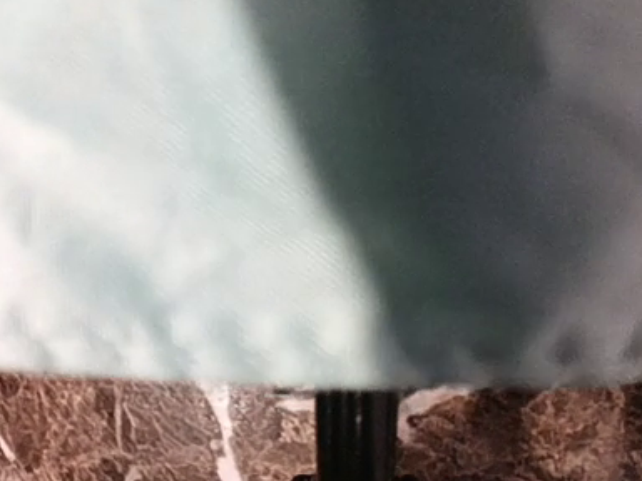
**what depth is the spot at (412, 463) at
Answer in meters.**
Looks like 0.118 meters.

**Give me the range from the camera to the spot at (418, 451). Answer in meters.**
Maybe 0.117 meters.

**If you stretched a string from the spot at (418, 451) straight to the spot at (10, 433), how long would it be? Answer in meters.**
Estimated: 0.111 meters.

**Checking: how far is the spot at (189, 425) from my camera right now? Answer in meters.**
About 0.127 meters from the camera.

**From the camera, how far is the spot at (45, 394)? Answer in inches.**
Close to 5.3 inches.

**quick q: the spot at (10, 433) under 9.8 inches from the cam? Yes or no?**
yes

